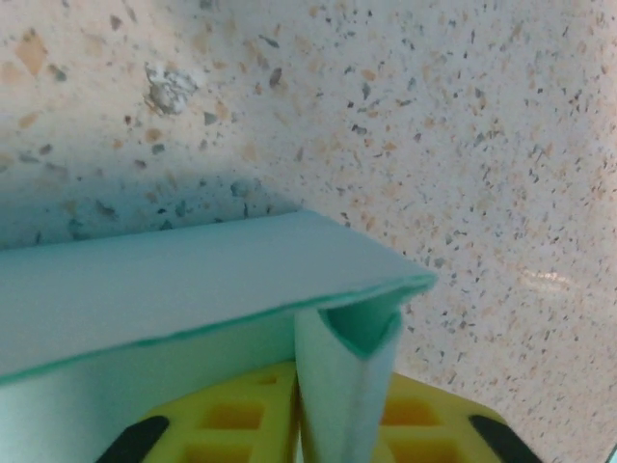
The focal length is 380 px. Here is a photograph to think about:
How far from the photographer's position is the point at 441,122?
9.4 centimetres

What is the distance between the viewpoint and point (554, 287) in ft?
0.484

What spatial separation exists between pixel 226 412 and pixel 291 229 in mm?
36

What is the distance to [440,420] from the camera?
6.5cm

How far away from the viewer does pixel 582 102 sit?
0.398ft

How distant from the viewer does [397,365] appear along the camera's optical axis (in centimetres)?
11.3

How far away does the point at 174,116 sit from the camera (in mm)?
64

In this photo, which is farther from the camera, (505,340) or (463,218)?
(505,340)

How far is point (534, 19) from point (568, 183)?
0.192 ft

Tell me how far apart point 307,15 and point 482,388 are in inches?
5.47

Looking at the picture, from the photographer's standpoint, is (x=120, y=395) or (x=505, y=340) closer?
(x=120, y=395)

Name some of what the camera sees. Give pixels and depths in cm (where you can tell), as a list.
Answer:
- paper box (342,376)
- flat panel (164,280): 5.4 cm

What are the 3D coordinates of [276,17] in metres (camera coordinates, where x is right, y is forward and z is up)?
(-0.006, 0.068, 0.039)

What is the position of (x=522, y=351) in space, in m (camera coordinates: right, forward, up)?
(0.084, 0.149, -0.046)

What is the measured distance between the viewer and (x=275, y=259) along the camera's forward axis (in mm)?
60

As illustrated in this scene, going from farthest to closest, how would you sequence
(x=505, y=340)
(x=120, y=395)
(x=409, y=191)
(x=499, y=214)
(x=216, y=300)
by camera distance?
(x=505, y=340) → (x=499, y=214) → (x=409, y=191) → (x=120, y=395) → (x=216, y=300)

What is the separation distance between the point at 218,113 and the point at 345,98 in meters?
0.027

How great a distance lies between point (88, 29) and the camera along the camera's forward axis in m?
0.056
